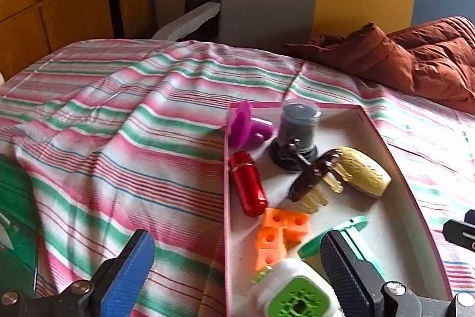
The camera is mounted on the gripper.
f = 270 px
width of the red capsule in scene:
26 mm
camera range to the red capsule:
276 mm
